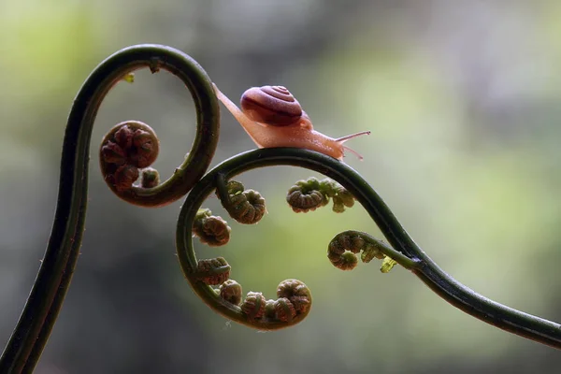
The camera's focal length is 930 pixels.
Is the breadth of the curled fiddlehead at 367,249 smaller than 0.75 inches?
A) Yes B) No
A) Yes

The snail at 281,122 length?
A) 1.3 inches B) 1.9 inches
A) 1.3 inches

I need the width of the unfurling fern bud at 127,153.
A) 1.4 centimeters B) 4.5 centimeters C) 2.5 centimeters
A) 1.4 centimeters

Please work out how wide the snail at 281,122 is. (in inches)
0.5 inches

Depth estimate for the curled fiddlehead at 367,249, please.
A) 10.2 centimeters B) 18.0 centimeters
B) 18.0 centimeters

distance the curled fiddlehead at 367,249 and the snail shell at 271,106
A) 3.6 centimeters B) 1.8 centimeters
A) 3.6 centimeters

